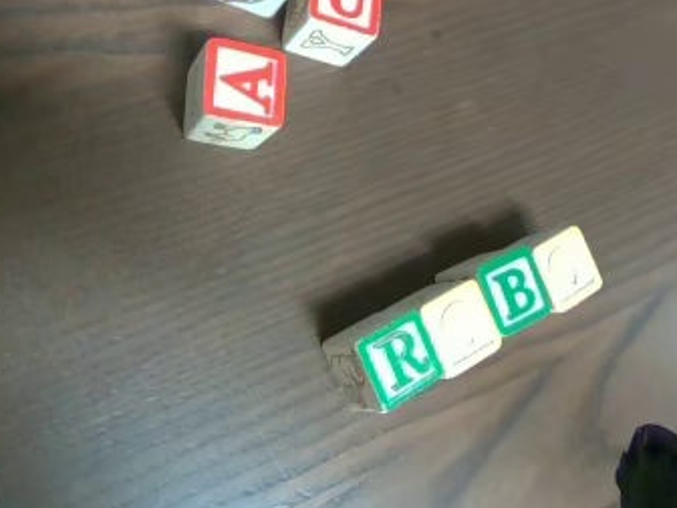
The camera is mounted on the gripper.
Prompt: is pixel x=526, y=412 closer than 0.6 meters to the camera
A. Yes B. No
Response: A

Prompt: is pixel x=228, y=317 further away than 0.1 meters from cam
A. Yes B. No
Response: A

Prompt: What is the depth value of pixel x=430, y=43?
A. 0.856 meters B. 0.185 meters C. 0.514 meters D. 0.308 meters
Response: D

Prompt: Which one is closer to the lens, pixel x=424, y=377 or pixel x=385, y=206, in this image?
A. pixel x=385, y=206 B. pixel x=424, y=377
Response: B

Prompt: How far apart are pixel x=228, y=317 and pixel x=57, y=130 in real space, point to point?
A. 0.050 meters B. 0.093 meters
Response: B

Prompt: Pixel x=430, y=43 is how far from pixel x=526, y=412?
A. 0.760 meters B. 1.581 meters C. 0.365 meters D. 0.176 meters
Response: D

